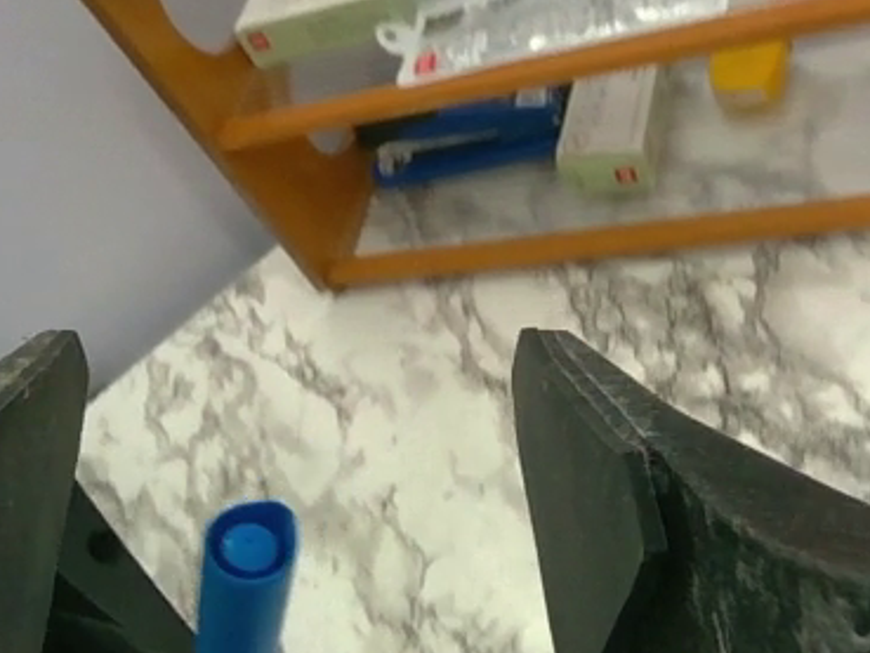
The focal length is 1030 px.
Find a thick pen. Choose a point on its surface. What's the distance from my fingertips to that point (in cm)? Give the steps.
Where the fingertips would meet: at (302, 350), depth ≈ 14.9 cm
Thick pen: at (255, 533), depth ≈ 16.0 cm
Ahead = object depth - fingertip depth = 16.0 - 14.9 = 1.1 cm
Right of the fingertips ≈ -0.8 cm
Down from the fingertips ≈ 3.0 cm
Straight-line distance = √(ahead² + right² + down²) = √(1.1² + (-0.8)² + 3.0²) = 3.3 cm
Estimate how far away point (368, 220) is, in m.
0.740
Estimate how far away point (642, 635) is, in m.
0.092
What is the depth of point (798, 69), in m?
0.642
